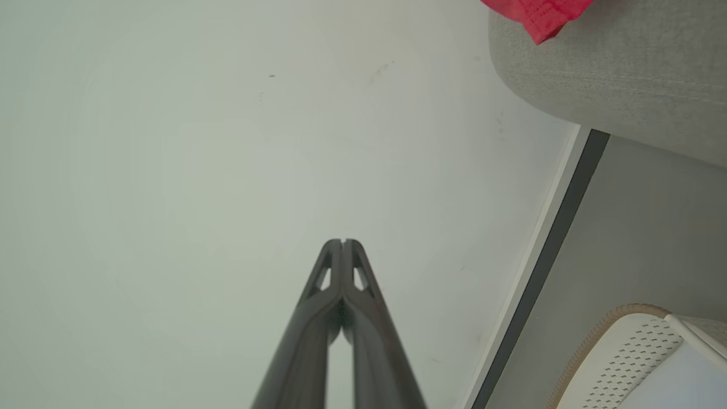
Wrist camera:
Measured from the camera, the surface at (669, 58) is 17 cm away.
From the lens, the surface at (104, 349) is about 66 cm away.
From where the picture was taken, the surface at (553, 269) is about 68 cm away.
